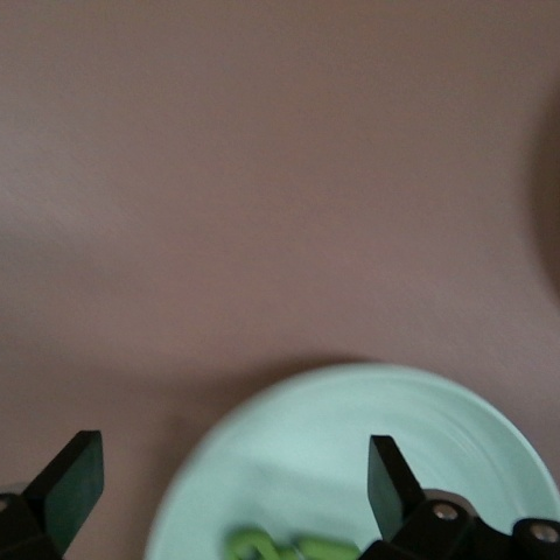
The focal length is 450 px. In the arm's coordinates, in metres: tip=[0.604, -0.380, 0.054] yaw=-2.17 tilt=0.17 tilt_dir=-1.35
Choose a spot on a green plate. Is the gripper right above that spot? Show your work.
Green plate: at (355, 456)
Where the gripper would land: (231, 426)
Error right in the picture ~ 0.061 m
Error up in the picture ~ -0.020 m
Picture right, in the arm's axes = (cos(yaw), sin(yaw)) = (cos(-2.17), sin(-2.17)) = (-0.564, -0.826)
Picture up, in the arm's axes = (-sin(yaw), cos(yaw)) = (0.826, -0.564)
Move = error right * picture right + error up * picture up = 0.061 * (-0.564, -0.826) + (-0.020) * (0.826, -0.564) = (-0.051, -0.039) m
Goal = tip + move = (0.604, -0.380) + (-0.051, -0.039) = (0.553, -0.419) m
Distance to move = sqrt((-0.051)**2 + (-0.039)**2) = 0.064 m
Lined up (within 0.02 m)? 0.064 >= 0.02, so no
